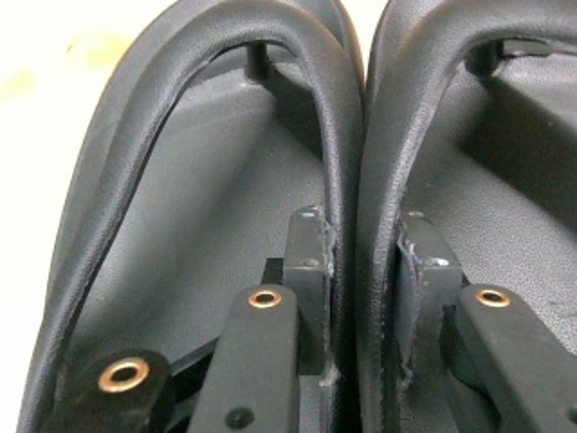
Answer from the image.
Which is nearer in depth, the surface at (170, 208) or the surface at (325, 217)? Answer: The surface at (325, 217)
Is the camera more than 17 cm away from the surface at (550, 276)? Answer: No
Find the depth of the surface at (302, 302). Answer: Roughly 8.3 cm
Need depth of the surface at (433, 208) from the camera. Answer: Roughly 13.7 cm
